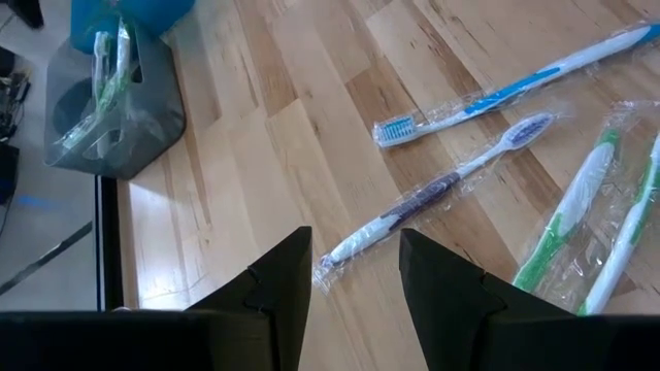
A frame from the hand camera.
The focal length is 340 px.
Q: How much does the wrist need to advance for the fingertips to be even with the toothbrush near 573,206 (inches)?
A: 3.1 inches
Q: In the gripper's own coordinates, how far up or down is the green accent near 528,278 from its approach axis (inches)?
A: down by 2.4 inches
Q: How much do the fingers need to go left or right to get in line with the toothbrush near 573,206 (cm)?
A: right by 12.9 centimeters
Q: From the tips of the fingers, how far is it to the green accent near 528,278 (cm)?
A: 13.7 centimeters
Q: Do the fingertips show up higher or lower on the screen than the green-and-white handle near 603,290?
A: higher
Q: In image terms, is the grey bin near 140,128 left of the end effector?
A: yes
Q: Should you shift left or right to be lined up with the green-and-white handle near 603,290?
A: right
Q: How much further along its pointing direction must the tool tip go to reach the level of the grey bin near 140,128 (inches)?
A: 10.6 inches
